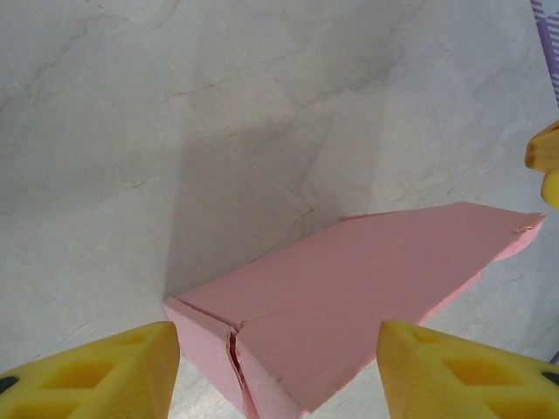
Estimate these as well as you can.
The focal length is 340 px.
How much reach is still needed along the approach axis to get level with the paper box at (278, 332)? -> 19 mm.
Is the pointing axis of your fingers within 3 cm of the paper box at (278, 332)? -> Yes.
